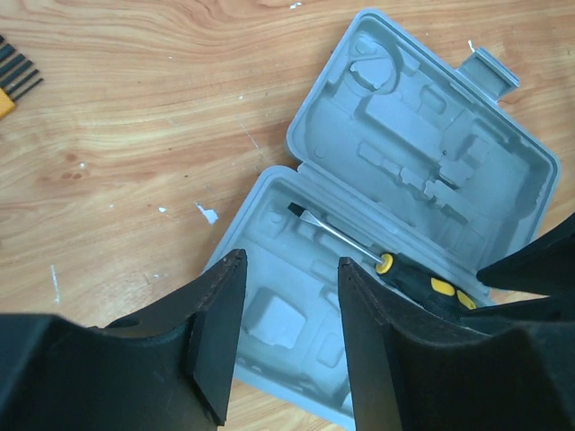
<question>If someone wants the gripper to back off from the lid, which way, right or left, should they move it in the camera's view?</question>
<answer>left</answer>
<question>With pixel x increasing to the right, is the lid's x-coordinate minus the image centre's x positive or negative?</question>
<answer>positive</answer>
